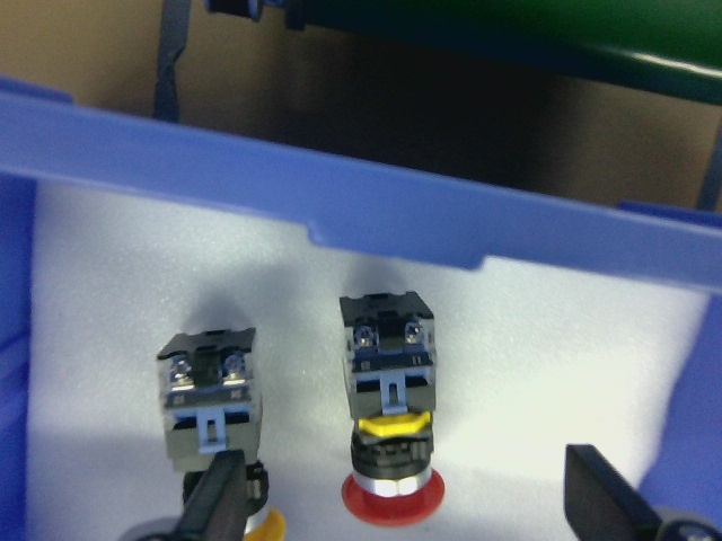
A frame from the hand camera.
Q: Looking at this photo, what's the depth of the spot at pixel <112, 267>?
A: About 198 millimetres.
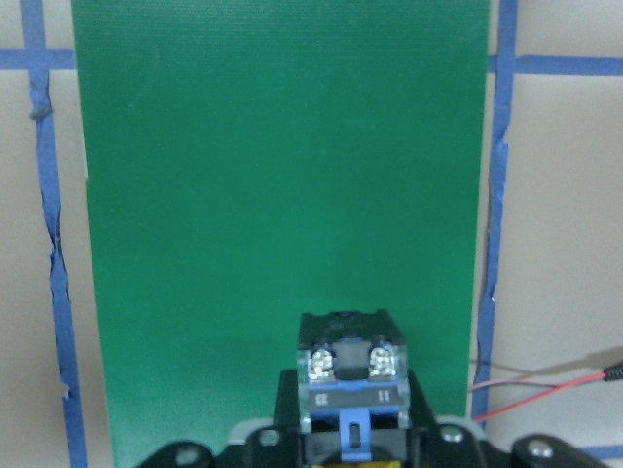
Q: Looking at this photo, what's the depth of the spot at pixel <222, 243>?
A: About 172 millimetres.
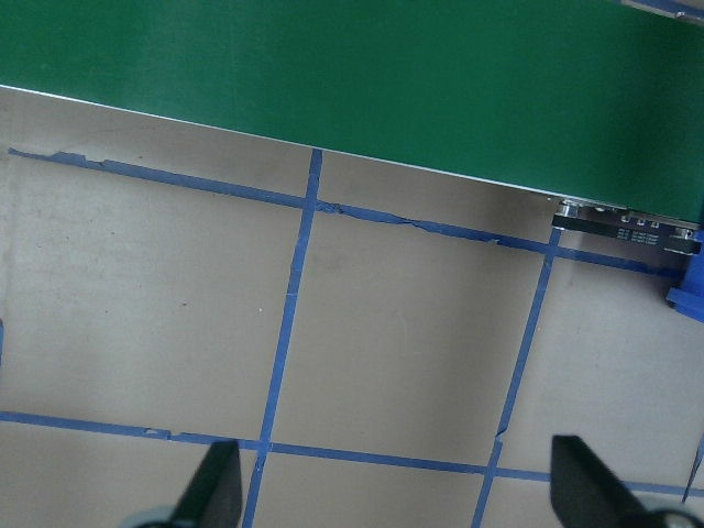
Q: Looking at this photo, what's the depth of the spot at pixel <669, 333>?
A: About 530 millimetres.
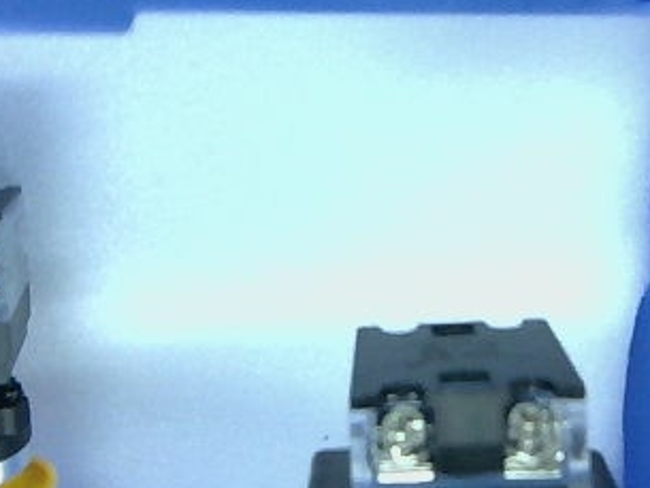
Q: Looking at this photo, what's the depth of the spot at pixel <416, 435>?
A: About 127 millimetres.
